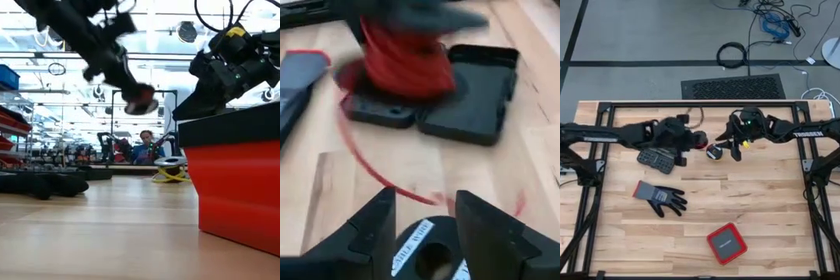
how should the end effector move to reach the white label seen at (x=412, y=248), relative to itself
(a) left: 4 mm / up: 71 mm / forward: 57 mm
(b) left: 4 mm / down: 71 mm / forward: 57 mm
b
